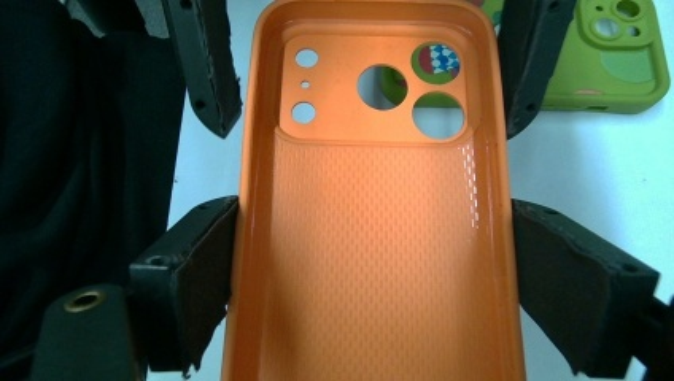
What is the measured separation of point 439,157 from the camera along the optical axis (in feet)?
0.305

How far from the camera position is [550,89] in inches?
7.39

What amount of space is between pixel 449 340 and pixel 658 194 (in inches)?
7.01

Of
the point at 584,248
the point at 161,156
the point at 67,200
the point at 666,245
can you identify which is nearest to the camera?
the point at 584,248

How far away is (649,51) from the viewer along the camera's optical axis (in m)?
0.193

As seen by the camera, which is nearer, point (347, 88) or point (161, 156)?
point (347, 88)

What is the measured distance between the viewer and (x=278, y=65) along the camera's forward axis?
0.326 ft

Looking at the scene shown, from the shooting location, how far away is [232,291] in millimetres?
79

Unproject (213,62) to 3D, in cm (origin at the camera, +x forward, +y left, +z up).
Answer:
(10.1, 3.6, 3.7)

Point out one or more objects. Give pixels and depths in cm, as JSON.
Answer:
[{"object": "green phone case", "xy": [611, 54], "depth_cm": 19.4}]

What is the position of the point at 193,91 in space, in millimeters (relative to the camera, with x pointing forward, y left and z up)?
(105, 44, 30)

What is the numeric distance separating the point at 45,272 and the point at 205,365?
5.64 inches

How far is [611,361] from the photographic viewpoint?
2.38 inches

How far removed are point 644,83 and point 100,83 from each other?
370mm

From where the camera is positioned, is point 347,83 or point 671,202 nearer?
point 347,83

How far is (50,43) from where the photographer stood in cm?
23.9

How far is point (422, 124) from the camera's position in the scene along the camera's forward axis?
197mm

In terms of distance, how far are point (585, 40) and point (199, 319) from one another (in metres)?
0.240
